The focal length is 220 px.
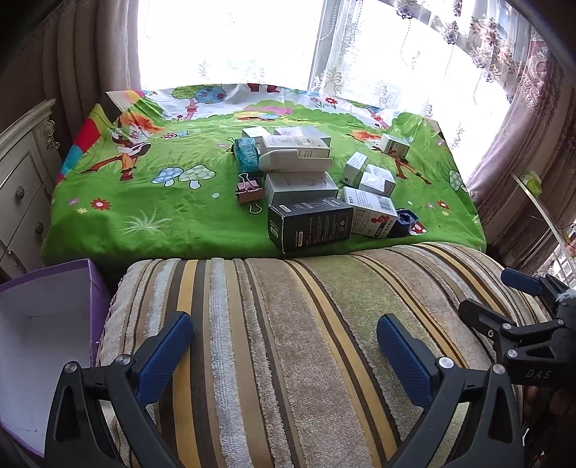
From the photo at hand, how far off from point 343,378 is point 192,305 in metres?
0.098

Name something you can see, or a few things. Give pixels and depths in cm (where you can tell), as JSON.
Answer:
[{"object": "black box", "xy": [309, 224], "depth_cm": 21.0}, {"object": "striped cushion", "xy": [288, 323], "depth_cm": 12.3}, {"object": "open purple box", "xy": [43, 323]}, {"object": "pink binder clip", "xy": [248, 189], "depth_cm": 27.0}, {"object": "green cartoon cloth", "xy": [144, 201], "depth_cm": 25.9}]

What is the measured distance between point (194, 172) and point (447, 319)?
1.187 ft

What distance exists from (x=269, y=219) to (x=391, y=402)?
0.620ft

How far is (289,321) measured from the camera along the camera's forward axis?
0.125m

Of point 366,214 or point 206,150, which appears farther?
point 206,150

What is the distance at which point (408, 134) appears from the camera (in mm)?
521

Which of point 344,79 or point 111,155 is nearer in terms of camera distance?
point 111,155

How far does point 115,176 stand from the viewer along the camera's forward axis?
28.6 centimetres

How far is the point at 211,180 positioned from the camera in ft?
0.987

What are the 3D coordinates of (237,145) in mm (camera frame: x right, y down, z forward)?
(-70, -153, 301)

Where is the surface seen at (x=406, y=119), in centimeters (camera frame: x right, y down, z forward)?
(38.3, -40.4, 52.8)

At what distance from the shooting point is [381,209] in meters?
0.242

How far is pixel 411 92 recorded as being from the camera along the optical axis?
0.611 metres

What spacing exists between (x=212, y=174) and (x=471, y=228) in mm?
492

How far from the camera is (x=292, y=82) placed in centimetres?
63.1

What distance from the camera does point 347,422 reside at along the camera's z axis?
77mm

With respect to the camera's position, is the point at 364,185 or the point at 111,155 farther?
the point at 111,155
